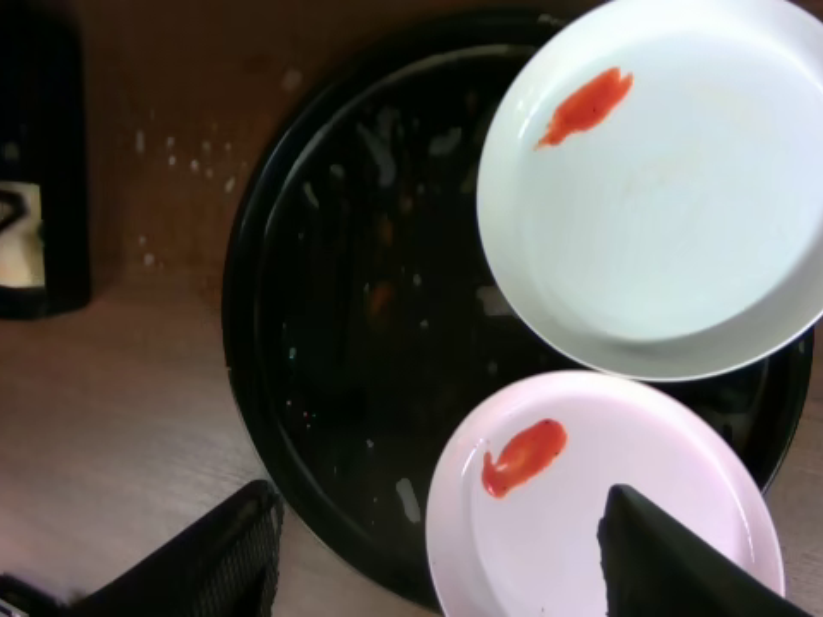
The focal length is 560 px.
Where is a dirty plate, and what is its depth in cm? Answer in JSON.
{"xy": [576, 431], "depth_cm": 31.3}
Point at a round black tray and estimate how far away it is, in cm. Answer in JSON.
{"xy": [376, 343], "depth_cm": 37.4}
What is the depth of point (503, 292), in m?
0.309
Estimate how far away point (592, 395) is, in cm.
30.4
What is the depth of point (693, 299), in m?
0.283
